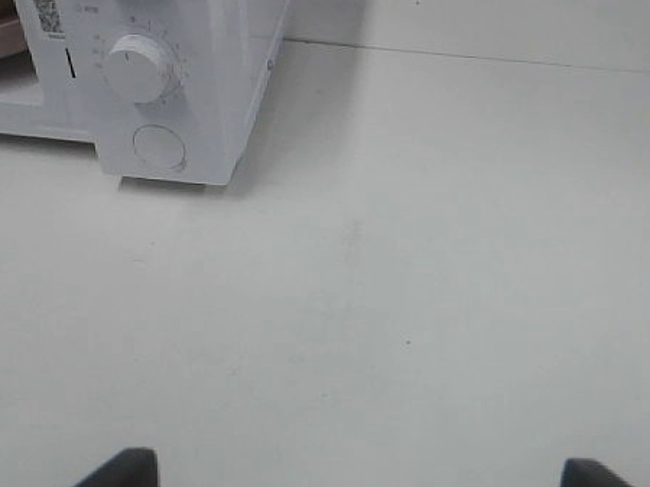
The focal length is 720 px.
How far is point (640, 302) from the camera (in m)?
0.473
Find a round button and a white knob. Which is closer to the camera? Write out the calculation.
Round button: at (158, 146), depth ≈ 48.7 cm
White knob: at (139, 64), depth ≈ 42.7 cm
Comparison: 42.7 < 48.7
Answer: white knob
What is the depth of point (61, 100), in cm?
46.7
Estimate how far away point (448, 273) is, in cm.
48.3
